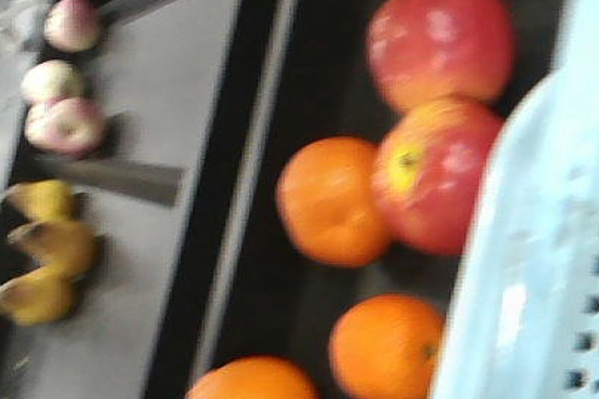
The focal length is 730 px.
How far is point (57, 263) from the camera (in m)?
0.982
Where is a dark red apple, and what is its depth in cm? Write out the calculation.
Position in the image: (441, 39)
Edge pixels: (368, 50), (513, 37)
Apparent size = √((513 − 368)² + (50 − 37)²) = 146 px
Real size ≈ 9.2 cm
Depth = focal length × real size / apparent size = 730 × 9.2 / 146 = 46.0 cm
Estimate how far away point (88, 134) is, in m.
1.043
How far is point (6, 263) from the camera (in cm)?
119.7
